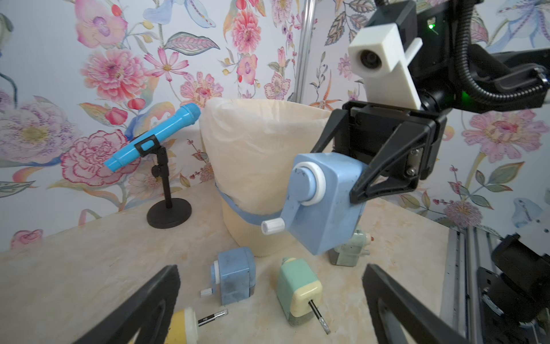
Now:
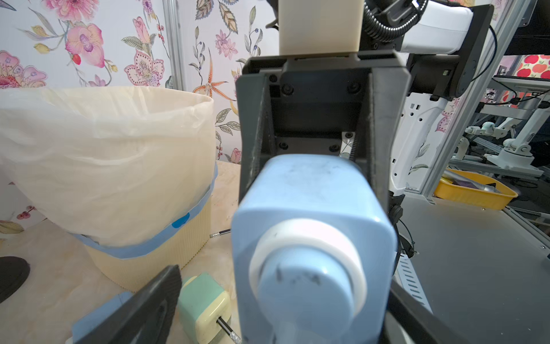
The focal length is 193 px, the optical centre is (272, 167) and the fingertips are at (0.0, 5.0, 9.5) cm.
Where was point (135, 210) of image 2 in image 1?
[266, 189]
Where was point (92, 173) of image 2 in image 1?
[253, 155]
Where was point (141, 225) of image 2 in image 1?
[267, 202]
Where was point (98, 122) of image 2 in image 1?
[268, 123]
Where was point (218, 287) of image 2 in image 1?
[313, 275]
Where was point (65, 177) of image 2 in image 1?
[239, 155]
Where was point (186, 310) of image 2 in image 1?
[286, 280]
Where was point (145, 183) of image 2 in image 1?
[278, 171]
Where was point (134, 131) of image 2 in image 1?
[286, 132]
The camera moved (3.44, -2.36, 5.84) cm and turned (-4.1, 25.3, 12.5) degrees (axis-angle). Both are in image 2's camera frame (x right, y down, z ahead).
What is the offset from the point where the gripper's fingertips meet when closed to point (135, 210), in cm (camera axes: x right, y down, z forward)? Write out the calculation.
Match in image 1: (266, 189)
Lens distortion: small
With the camera's turn undone = (266, 189) rotated by (4.1, -25.3, -12.5) degrees = (179, 188)
Shift in x = 179 - 135 = 44 px
Pixels from centre = 179 - 272 = -93 px
Depth = (focal length * move right - pixels from centre * move ahead) / shift = (193 * 3.44 - (-93) * 5.84) / 44 = (663.92 - (-543.12)) / 44 = 1207.04 / 44 = 27.4 cm
Right of the camera ~ -19.5 cm
Down from the camera ~ 5.8 cm
Offset = (right, down, depth) - fingertips = (-19.5, 5.8, 27.4) - (0.0, 5.0, 9.5) = (-19.5, 0.8, 17.9) cm
Would closing now pinch that exact spot? no
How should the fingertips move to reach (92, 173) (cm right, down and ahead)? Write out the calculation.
Match in image 1: (253, 155)
Lens distortion: small
With the camera's turn undone = (253, 155) rotated by (4.1, -25.3, -12.5) degrees = (152, 153)
Shift in x = 152 - 92 = 60 px
Pixels from centre = 152 - 272 = -120 px
Depth = (focal length * move right - pixels from centre * move ahead) / shift = (193 * 3.44 - (-120) * 5.84) / 60 = (663.92 - (-700.8)) / 60 = 1364.72 / 60 = 22.7 cm
Right of the camera ~ -21.3 cm
Down from the camera ~ 0.6 cm
Offset = (right, down, depth) - fingertips = (-21.3, 0.6, 22.7) - (0.0, 5.0, 9.5) = (-21.3, -4.4, 13.2) cm
Would closing now pinch that exact spot? no
